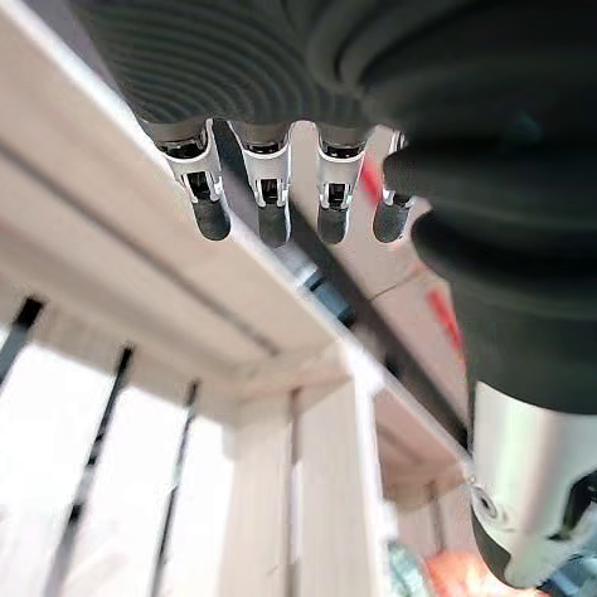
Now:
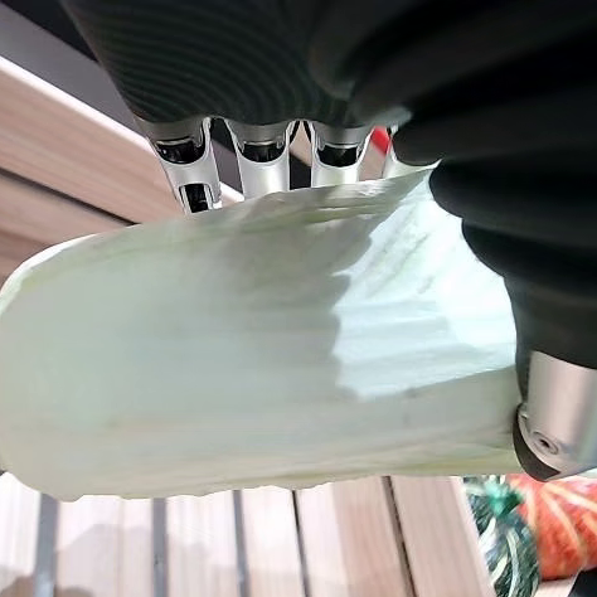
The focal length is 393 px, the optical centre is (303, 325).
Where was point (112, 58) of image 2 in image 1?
on the gripper
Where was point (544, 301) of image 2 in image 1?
on the gripper
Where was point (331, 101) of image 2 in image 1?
on the gripper
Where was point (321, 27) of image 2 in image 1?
on the gripper
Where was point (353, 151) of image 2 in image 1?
on the gripper
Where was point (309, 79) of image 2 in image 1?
on the gripper
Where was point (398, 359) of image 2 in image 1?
out of view
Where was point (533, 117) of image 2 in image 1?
on the gripper
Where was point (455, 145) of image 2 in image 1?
on the gripper
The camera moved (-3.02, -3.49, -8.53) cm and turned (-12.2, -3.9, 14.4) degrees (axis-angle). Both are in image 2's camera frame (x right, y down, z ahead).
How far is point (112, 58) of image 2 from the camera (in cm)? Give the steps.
In image 1: it moves with the camera, so can't triangulate
Depth by eye: about 7.2 cm
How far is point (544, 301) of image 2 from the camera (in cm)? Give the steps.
In image 1: it moves with the camera, so can't triangulate
Depth by eye: about 6.9 cm
